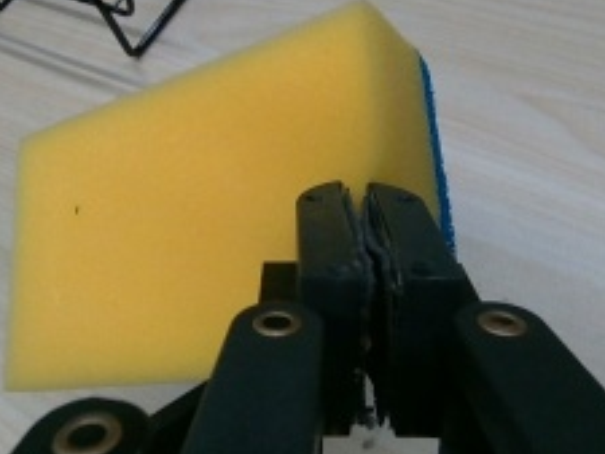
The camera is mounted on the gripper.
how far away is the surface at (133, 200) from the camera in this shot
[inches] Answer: 6.2 in from the camera.
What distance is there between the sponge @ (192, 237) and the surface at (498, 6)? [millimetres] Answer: 200 mm
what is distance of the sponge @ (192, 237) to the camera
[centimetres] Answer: About 14.0 cm from the camera.
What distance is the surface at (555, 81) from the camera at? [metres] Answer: 0.241 m from the camera.
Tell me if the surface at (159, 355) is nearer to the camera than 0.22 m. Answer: Yes
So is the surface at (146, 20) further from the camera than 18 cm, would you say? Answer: Yes
